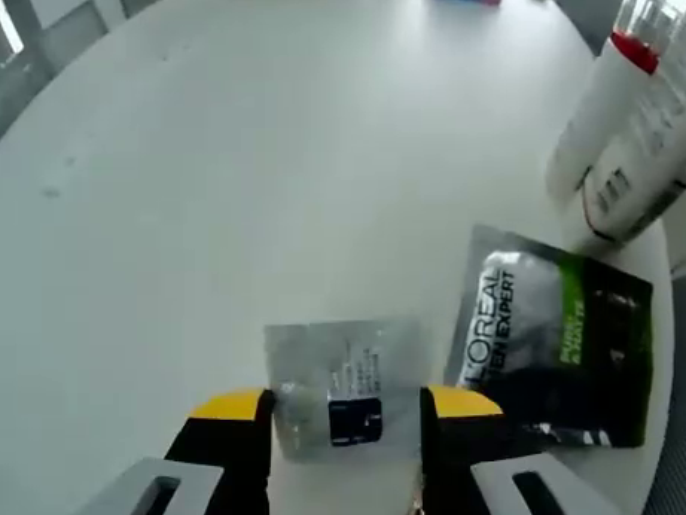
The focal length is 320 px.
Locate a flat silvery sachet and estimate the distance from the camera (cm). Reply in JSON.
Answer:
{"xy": [338, 389], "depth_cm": 12.5}

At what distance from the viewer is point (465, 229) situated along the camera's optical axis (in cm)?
17.8

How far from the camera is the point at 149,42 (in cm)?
38.5

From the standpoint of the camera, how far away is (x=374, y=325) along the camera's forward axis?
0.136 m

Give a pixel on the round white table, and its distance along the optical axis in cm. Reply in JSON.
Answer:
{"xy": [200, 128], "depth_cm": 23.7}

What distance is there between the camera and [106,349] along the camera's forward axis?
15.4 cm

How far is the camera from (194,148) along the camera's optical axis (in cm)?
22.6

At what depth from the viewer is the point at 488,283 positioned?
0.526ft

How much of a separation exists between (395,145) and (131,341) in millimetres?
218

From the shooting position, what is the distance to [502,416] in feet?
0.245

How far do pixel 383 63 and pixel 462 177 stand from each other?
16.0 cm

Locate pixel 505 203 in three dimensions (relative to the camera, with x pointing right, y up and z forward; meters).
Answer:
(0.107, 0.035, 0.186)

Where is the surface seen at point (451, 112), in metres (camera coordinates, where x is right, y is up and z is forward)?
(0.089, 0.118, 0.228)

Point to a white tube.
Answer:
(665, 113)

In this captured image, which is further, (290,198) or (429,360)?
(290,198)

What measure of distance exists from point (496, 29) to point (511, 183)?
32.5 cm

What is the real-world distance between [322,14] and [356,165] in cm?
31.8

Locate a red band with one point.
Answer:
(634, 52)

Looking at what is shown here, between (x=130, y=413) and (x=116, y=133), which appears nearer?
(x=130, y=413)

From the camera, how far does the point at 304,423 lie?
12.0 centimetres
